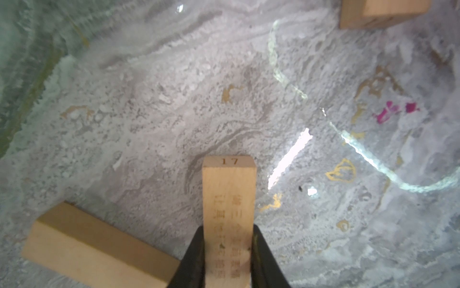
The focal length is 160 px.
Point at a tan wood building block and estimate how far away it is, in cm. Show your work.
Pixel: (229, 172)
Edges: (203, 222), (253, 222)
Apparent size = 253 - 203 = 50 px
Real size ≈ 2.4 cm
Depth = focal length · real size / apparent size = 160 · 2.4 / 50 = 7.7 cm
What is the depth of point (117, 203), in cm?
9.1
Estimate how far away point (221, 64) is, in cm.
7.4
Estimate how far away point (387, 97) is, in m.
0.080
